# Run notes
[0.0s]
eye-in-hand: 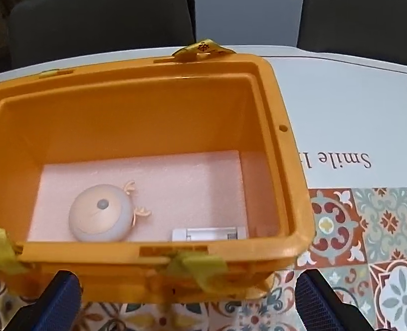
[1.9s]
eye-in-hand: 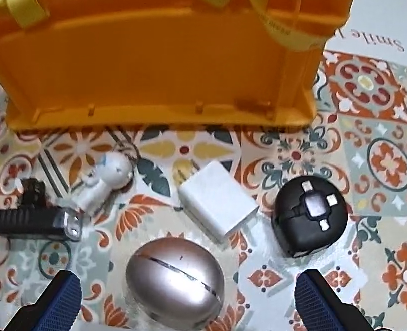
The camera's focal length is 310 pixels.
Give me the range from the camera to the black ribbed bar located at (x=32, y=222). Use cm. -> 19.4 cm
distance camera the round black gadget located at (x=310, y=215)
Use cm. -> 19.5 cm
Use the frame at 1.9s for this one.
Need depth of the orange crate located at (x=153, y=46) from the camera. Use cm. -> 19.5 cm
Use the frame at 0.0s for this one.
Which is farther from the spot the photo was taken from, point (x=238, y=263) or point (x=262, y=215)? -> point (x=262, y=215)
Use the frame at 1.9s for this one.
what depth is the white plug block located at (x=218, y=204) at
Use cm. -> 20.4 cm
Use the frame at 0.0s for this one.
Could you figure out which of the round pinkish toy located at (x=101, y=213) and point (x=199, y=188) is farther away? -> point (x=199, y=188)
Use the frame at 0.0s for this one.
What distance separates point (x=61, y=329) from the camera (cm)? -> 8.5 cm
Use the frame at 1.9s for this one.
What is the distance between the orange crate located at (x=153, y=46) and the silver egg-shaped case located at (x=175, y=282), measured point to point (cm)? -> 15.1 cm
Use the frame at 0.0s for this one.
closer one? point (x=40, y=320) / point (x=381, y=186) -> point (x=40, y=320)
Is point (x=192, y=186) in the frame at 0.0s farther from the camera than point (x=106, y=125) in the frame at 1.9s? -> yes
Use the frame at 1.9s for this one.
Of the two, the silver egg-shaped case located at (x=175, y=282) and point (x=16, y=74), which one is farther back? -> point (x=16, y=74)
